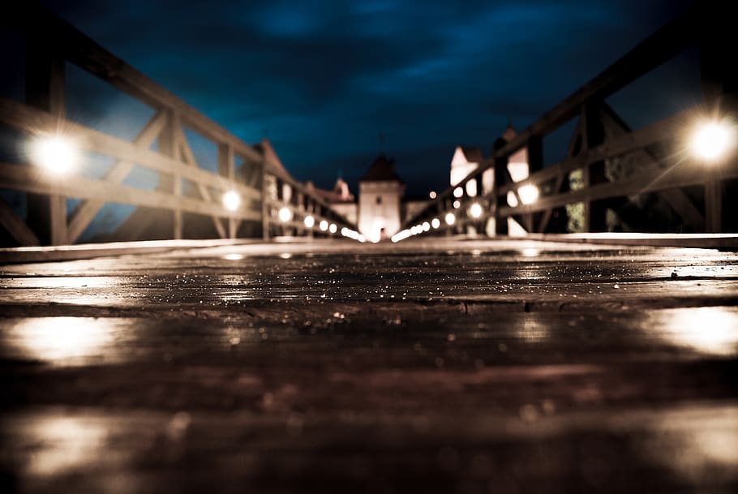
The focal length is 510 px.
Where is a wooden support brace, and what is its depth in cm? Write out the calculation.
Pixel: (53, 104)
Edges: (41, 40), (49, 243)
Size in the image = sqrt((49 - 41)^2 + (243 - 40)^2) = 203 px
Physical size ≈ 111.1 cm
Distance from the camera = focal length * physical size / size in the image = 510 * 111.1 / 203 = 279.1 cm
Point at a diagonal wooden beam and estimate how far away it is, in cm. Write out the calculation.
Pixel: (113, 177)
Edges: (69, 242), (165, 112)
Size in the image = sqrt((165 - 69)^2 + (242 - 112)^2) = 162 px
Physical size ≈ 103.9 cm
Distance from the camera = focal length * physical size / size in the image = 510 * 103.9 / 162 = 327.1 cm
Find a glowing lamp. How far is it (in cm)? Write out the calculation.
Pixel: (55, 154)
Edges: (32, 147), (78, 161)
Size in the image = sqrt((78 - 32)^2 + (161 - 147)^2) = 48 px
Physical size ≈ 25.9 cm
Distance from the camera = focal length * physical size / size in the image = 510 * 25.9 / 48 = 275.2 cm
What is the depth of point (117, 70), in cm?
344.3
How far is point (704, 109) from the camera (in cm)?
270.4
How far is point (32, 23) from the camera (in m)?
2.740
